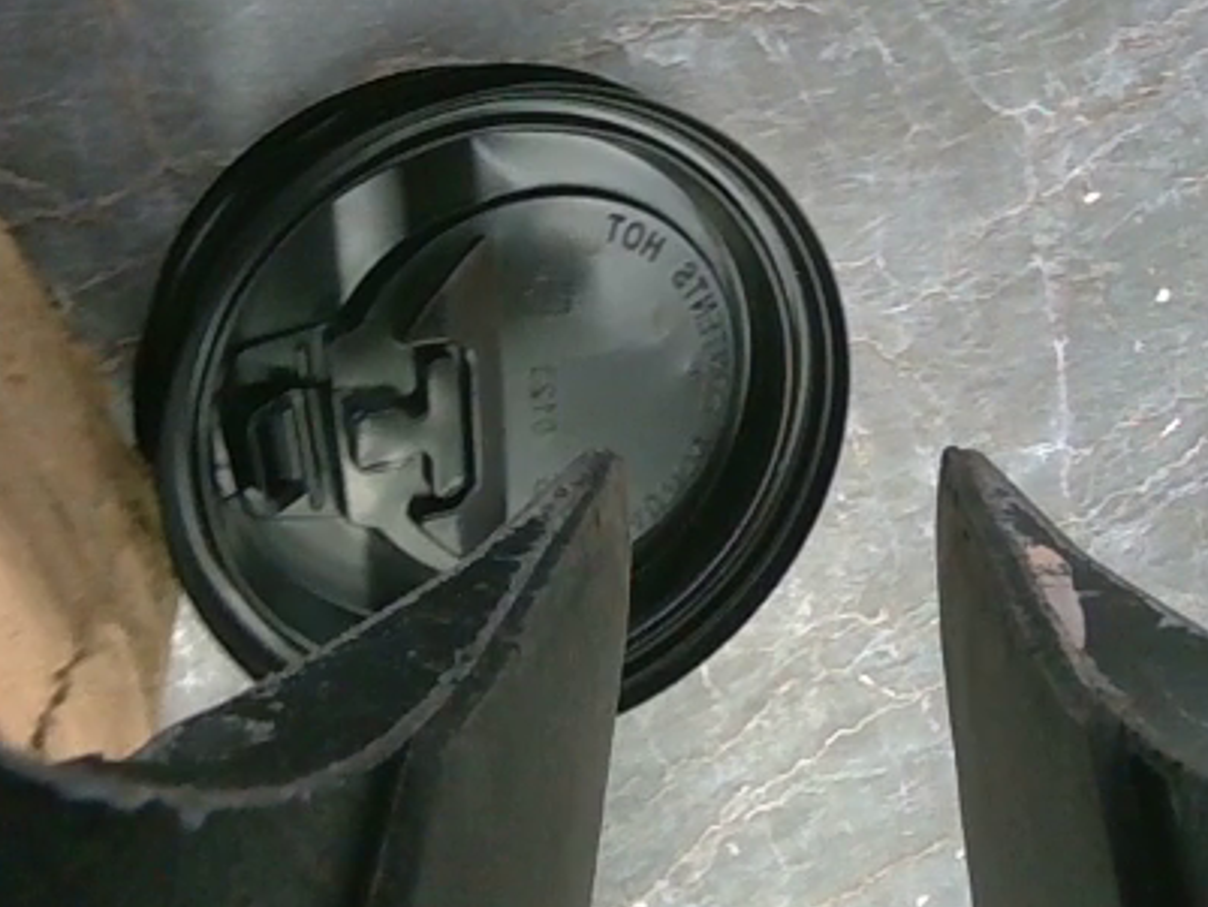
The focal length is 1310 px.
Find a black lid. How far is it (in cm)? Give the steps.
Location: (495, 275)
Opposite edges: (141, 344), (842, 412)
Apparent span = sqrt((842 - 141)**2 + (412 - 344)**2) = 704 px
Real span ~ 9.4 cm
Depth = focal length * real span / apparent span = 1310 * 9.4 / 704 = 17.5 cm
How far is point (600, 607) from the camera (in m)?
0.12
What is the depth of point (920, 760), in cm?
26.1
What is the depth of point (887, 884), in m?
0.27
